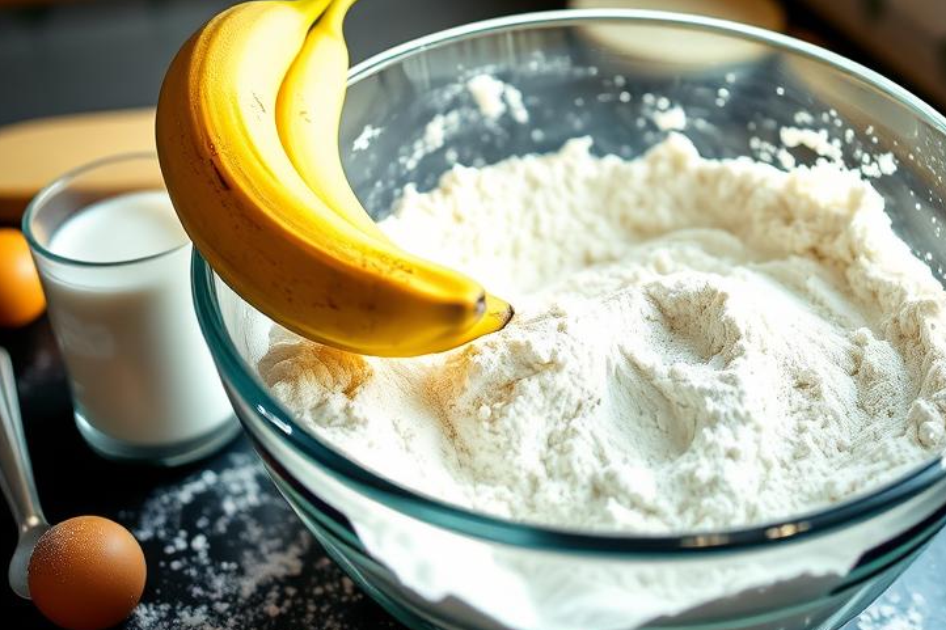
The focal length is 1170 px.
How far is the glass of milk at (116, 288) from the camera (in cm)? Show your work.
Edge pixels: (87, 164), (169, 465)
Physical size ≈ 19.8 cm
Size in the image = √((169 − 87)² + (465 − 164)²) = 312 px
Depth = focal length × physical size ÷ size in the image = 1170 × 19.8 ÷ 312 = 74.2 cm
